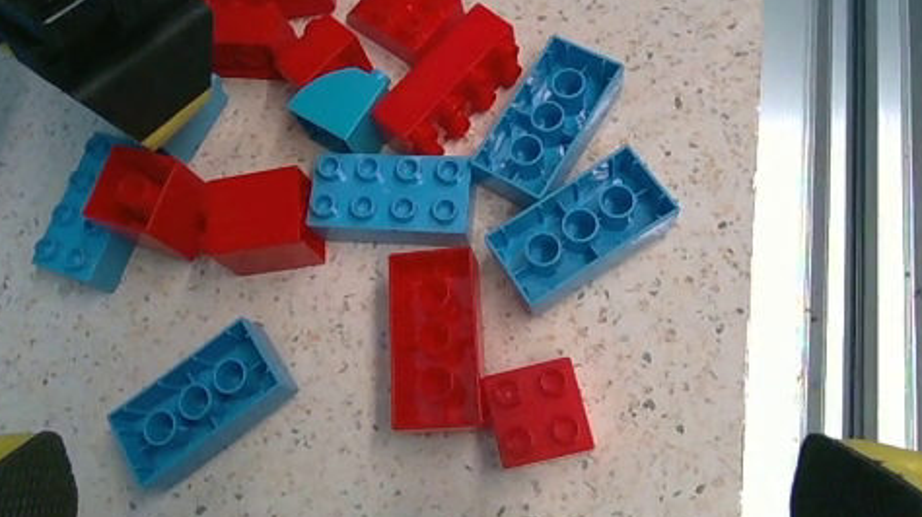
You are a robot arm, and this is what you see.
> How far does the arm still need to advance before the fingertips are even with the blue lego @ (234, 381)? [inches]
Still 6.1 in.
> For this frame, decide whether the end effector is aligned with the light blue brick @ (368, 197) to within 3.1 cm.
Nope
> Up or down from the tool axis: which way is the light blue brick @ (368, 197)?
Move the gripper down.
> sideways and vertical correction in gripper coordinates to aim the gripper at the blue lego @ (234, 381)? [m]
It's 0.075 m to the left and 0.119 m down.
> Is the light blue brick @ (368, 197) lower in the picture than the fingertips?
Nope.
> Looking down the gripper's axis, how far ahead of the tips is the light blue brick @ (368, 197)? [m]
That'd be 0.193 m.
